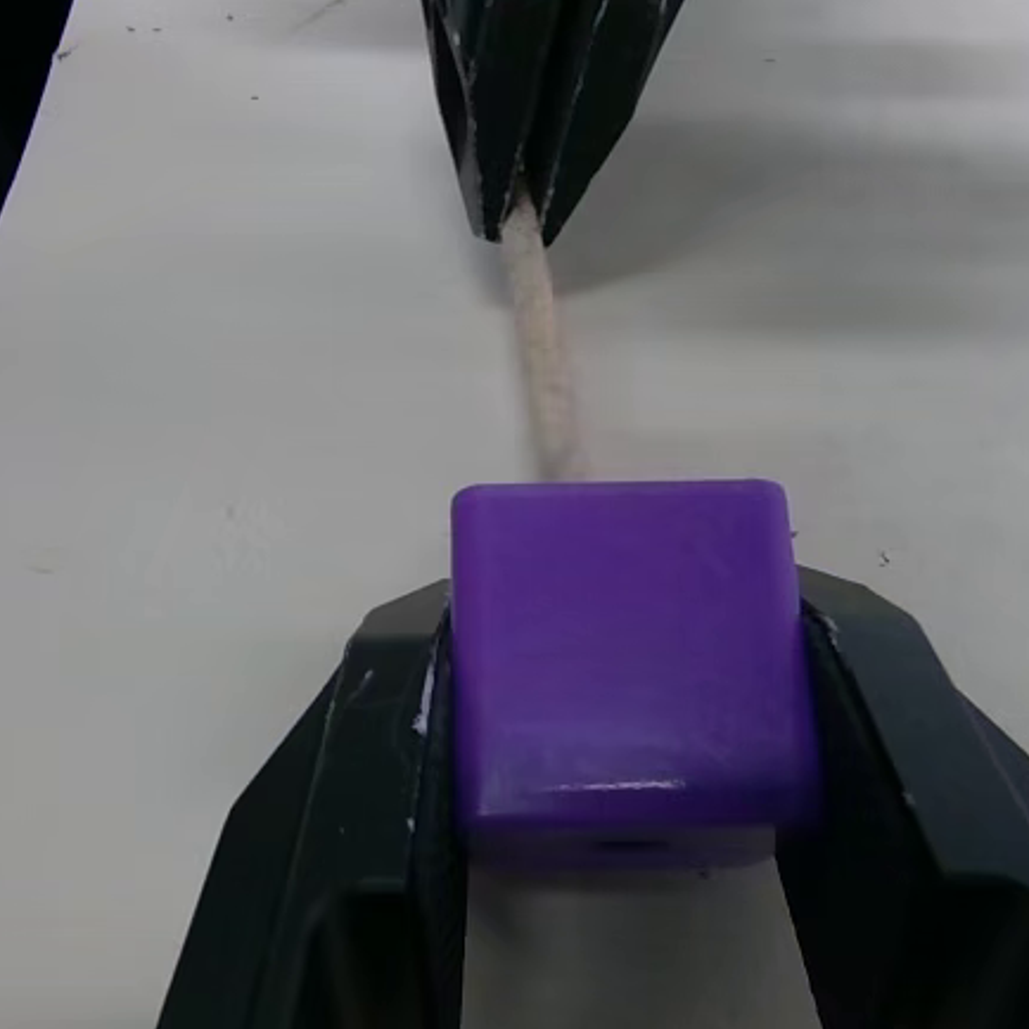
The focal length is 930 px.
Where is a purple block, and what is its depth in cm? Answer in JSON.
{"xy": [629, 667], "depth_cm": 7.3}
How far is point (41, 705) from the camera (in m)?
0.101
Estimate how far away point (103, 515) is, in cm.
11.1
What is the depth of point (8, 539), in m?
0.110
